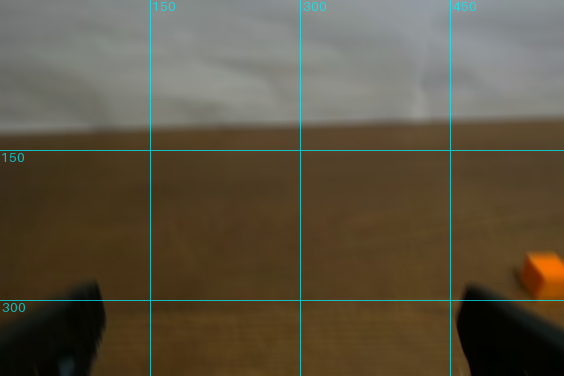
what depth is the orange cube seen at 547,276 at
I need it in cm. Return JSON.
{"result_cm": 30.0}
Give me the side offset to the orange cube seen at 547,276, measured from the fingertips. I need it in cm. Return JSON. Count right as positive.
{"right_cm": 21.1}
